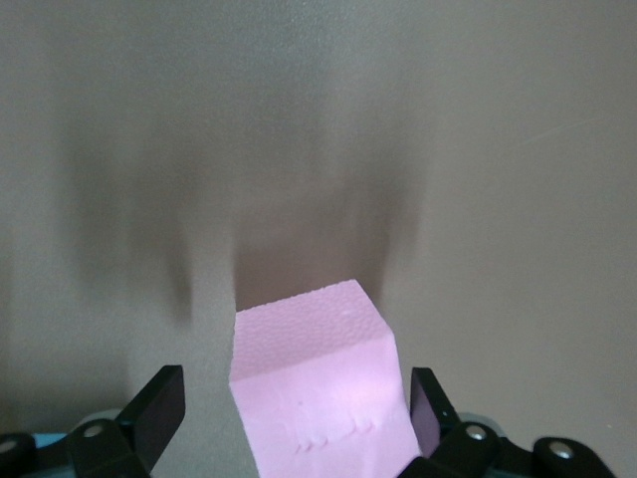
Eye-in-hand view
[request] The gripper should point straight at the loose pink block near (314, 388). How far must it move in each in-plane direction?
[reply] Roughly 8 millimetres right and 15 millimetres up.
